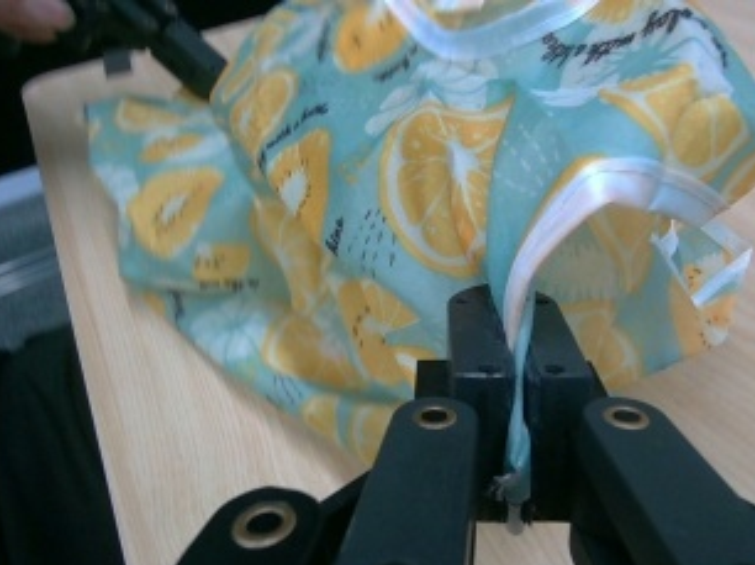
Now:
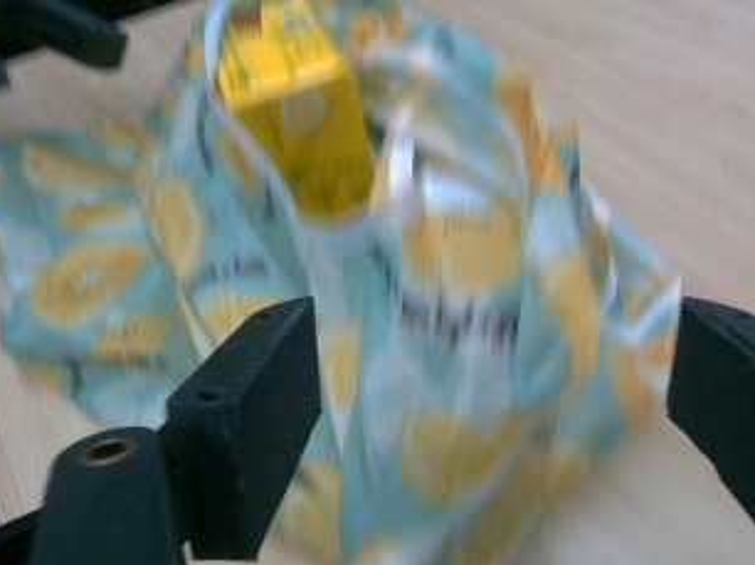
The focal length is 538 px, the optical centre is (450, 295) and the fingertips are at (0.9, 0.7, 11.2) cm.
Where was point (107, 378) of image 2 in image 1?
[203, 307]
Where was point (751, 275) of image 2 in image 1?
out of view
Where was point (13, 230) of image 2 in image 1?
[110, 171]
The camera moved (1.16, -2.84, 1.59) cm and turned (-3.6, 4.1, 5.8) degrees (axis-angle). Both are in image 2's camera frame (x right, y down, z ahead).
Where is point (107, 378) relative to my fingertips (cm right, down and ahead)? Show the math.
Same point in image 1: (203, 307)
Lens distortion: small
With the camera's turn undone = (203, 307) rotated by (3.6, -4.1, -5.8) degrees = (156, 301)
Parallax in y = 301 - 378 = -77 px
Pixels from centre = 301 - 295 = 6 px
Depth = (focal length × move down - pixels from centre × move ahead) / parallax = (538 × (-2.84) - 6 × 1.59) / (-77) = (-1527.92 - 9.54) / (-77) = -1537.46 / (-77) = 20.0 cm
Right of the camera = (x - centre x) × depth / focal length = (107 - 450) × 20.0 / 538 = -12.8 cm
Down from the camera = (y - centre y) × depth / focal length = (378 - 295) × 20.0 / 538 = 3.1 cm
From the fingertips = (right, down, depth) - fingertips = (-12.8, 3.1, 20.0) - (0.9, 0.7, 11.2) = (-13.7, 2.4, 8.8) cm
Would the fingertips close on that exact spot? no
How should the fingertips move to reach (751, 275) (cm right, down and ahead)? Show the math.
Same point in image 1: out of view, so can't triangulate
Depth by eye ≈ 24.3 cm
Right of the camera = (x - centre x) × depth / focal length = (751 - 450) × 24.3 / 538 = 13.6 cm
Down from the camera = (y - centre y) × depth / focal length = (275 - 295) × 24.3 / 538 = -0.9 cm
From the fingertips = (right, down, depth) - fingertips = (13.6, -0.9, 24.3) - (0.9, 0.7, 11.2) = (12.7, -1.6, 13.1) cm
Would the fingertips close on that exact spot? no
